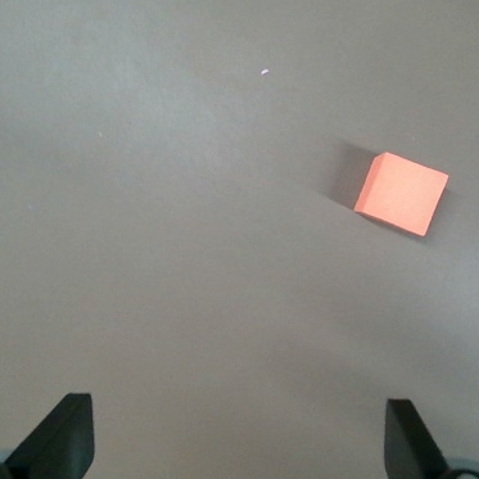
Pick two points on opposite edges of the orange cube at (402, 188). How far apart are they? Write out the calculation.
True size ≈ 5.9 cm
Endpoints: (390, 223), (413, 161)
Size in pixels = √((413 - 390)² + (223 - 161)²) = 66 px
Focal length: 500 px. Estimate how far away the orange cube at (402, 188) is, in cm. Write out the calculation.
Depth = focal length · true size / size in pixels = 500 · 5.9 / 66 = 44.7 cm
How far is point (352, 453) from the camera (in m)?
0.533
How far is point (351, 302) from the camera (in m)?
0.521
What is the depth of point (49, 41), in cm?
50.8
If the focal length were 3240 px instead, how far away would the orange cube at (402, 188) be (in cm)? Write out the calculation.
Depth = focal length · true size / size in pixels = 3240 · 5.9 / 66 = 289.6 cm
